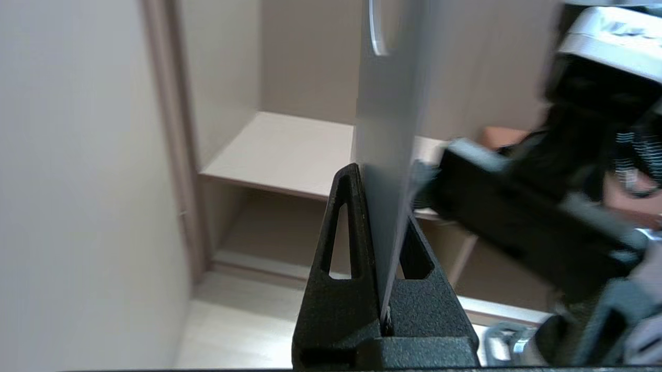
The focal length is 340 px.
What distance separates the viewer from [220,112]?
984 mm

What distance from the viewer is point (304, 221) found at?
1.384 meters

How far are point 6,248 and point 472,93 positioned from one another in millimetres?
1186

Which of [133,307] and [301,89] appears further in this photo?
[301,89]

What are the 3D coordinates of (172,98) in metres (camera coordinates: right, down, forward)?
(-0.340, -0.189, 0.727)

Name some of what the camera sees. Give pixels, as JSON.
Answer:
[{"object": "sign", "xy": [391, 118]}]

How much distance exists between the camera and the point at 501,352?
1.520 feet

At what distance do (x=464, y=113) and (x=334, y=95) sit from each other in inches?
18.18

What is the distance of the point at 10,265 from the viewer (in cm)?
35.3

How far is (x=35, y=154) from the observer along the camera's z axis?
38.0 centimetres

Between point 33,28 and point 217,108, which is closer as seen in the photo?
point 33,28

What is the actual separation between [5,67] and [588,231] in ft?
1.688

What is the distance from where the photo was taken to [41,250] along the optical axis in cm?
39.6

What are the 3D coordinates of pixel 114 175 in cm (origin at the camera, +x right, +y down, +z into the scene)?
(-35.8, -1.7, 55.7)

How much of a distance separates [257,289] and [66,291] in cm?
72.5

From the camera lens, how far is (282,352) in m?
0.974

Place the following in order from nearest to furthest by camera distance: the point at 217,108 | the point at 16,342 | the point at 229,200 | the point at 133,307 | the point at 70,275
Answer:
the point at 16,342, the point at 70,275, the point at 133,307, the point at 217,108, the point at 229,200

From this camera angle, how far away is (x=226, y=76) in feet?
3.184
